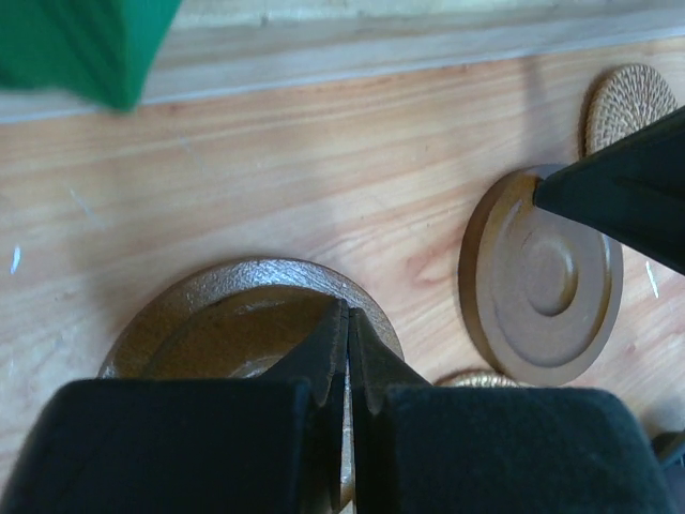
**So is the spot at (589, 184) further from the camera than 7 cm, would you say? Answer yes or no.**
Yes.

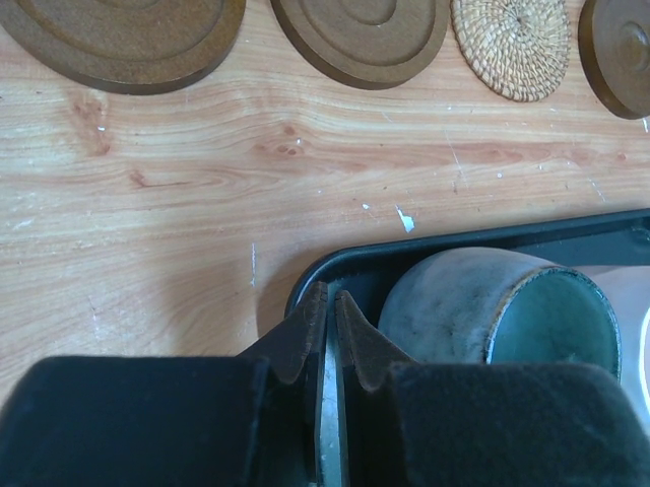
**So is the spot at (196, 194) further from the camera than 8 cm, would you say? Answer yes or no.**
Yes.

